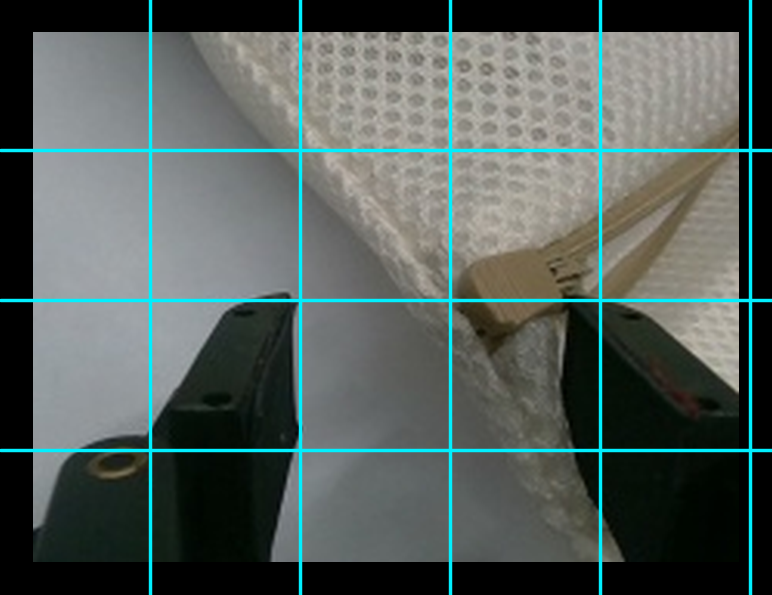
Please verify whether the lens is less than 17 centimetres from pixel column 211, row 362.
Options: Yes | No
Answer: Yes
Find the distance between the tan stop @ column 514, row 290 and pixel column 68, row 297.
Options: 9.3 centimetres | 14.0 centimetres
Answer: 9.3 centimetres
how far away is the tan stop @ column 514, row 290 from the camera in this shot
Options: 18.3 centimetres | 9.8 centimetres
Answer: 9.8 centimetres
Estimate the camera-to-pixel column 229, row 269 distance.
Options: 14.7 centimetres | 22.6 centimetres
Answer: 14.7 centimetres
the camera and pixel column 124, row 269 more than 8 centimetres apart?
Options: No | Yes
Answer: Yes
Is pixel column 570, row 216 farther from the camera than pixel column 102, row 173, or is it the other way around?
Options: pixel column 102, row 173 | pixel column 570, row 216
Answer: pixel column 102, row 173
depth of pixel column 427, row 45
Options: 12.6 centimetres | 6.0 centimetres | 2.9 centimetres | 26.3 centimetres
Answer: 12.6 centimetres
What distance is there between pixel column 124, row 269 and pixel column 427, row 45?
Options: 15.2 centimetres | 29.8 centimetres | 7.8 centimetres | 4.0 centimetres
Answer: 7.8 centimetres
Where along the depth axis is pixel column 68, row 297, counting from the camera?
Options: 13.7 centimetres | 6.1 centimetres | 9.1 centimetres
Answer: 13.7 centimetres
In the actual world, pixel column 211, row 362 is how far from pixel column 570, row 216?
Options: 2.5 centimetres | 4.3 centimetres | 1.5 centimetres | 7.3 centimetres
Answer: 7.3 centimetres
